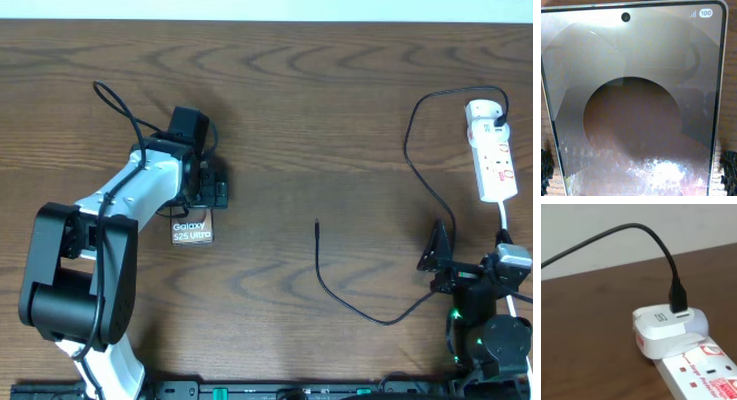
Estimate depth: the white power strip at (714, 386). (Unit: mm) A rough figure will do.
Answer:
316
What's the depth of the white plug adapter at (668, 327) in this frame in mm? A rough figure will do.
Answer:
347
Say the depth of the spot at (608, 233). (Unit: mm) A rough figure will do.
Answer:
571
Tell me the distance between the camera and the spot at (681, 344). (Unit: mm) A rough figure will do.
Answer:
352
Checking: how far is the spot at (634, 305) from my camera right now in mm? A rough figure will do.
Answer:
498
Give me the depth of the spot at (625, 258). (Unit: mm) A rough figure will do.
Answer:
620
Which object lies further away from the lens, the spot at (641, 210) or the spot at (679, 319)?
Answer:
spot at (641, 210)
